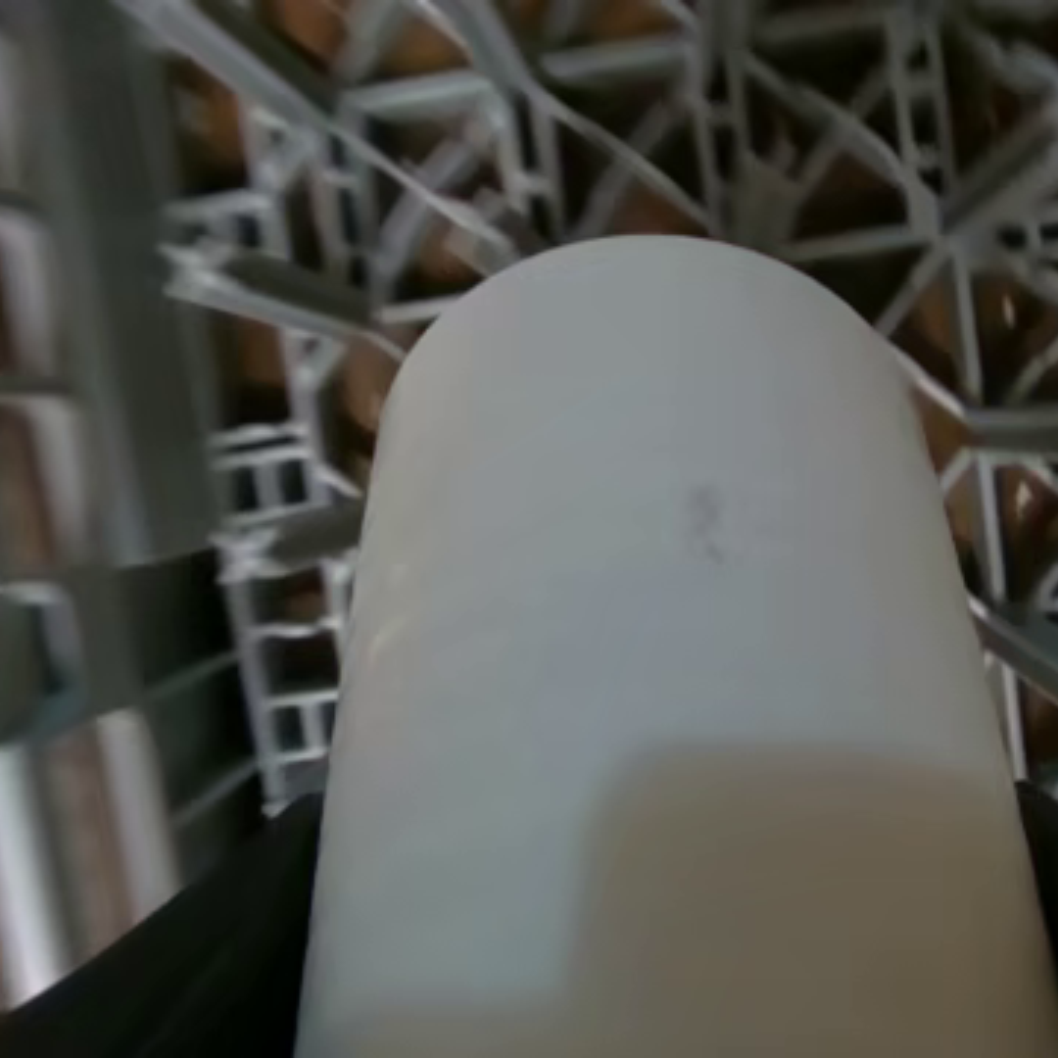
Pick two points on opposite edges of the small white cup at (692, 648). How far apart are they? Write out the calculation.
True span ≈ 6.1 cm
Endpoints: (345, 648), (980, 648)
Apparent span = 980 - 345 = 635 px
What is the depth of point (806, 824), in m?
0.070
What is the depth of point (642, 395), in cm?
9.0
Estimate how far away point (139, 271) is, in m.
0.235
